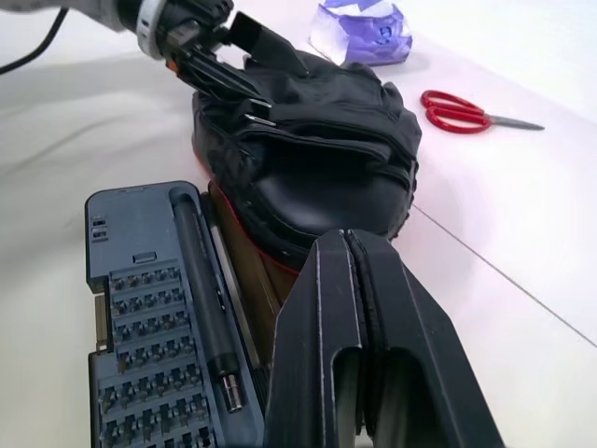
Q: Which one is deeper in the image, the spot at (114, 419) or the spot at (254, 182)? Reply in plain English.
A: Between the spot at (254, 182) and the spot at (114, 419), the object deeper in the scene is the spot at (254, 182).
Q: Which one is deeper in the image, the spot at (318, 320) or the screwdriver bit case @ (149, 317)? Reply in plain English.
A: Between the screwdriver bit case @ (149, 317) and the spot at (318, 320), the object deeper in the scene is the screwdriver bit case @ (149, 317).
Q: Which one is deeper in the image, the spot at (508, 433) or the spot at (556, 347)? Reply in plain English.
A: Between the spot at (556, 347) and the spot at (508, 433), the object deeper in the scene is the spot at (556, 347).
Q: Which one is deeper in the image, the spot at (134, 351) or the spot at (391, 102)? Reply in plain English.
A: Between the spot at (391, 102) and the spot at (134, 351), the object deeper in the scene is the spot at (391, 102).
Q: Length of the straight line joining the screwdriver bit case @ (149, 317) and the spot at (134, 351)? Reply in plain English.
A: The direct distance between the screwdriver bit case @ (149, 317) and the spot at (134, 351) works out to 0.021 m.
